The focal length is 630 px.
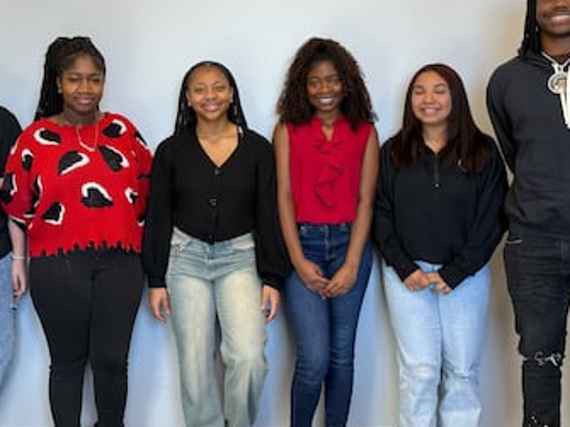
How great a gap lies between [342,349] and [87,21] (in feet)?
5.19

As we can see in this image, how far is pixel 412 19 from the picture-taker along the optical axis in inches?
98.1

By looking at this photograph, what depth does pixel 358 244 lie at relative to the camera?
2262 mm

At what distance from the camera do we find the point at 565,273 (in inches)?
85.0

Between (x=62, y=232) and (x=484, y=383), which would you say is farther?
(x=484, y=383)

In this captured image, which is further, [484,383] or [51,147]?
[484,383]

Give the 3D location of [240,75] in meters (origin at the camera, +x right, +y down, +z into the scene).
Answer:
(-0.18, -0.55, 2.46)

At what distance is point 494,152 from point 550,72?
1.06ft

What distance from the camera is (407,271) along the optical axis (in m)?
2.27

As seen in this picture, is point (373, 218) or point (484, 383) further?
point (484, 383)

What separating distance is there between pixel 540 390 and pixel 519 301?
0.30m

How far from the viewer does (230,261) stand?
7.27ft

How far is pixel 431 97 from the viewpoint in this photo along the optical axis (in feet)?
7.16

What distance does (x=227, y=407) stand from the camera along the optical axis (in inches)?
91.5

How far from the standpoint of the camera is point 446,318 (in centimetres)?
233

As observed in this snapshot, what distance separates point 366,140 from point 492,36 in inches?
29.1

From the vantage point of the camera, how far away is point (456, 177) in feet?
7.32

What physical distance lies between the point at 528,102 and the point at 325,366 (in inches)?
44.6

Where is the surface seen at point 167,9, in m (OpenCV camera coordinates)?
(-0.46, -0.81, 2.39)

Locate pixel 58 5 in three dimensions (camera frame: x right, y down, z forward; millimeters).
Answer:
(-893, -819, 2332)

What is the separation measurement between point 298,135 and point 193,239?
1.74ft
